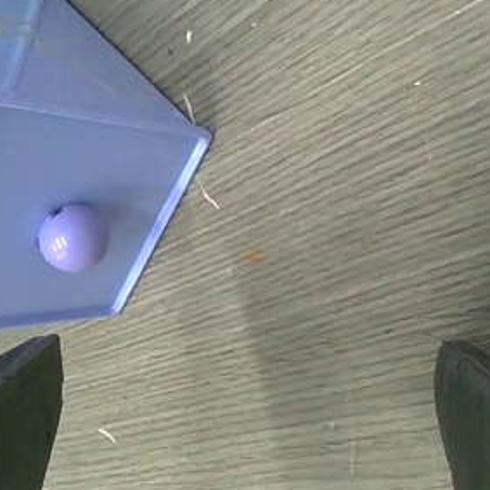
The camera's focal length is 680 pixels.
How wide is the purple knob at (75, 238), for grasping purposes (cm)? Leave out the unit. 1.8
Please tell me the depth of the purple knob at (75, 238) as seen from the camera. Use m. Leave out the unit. 0.181
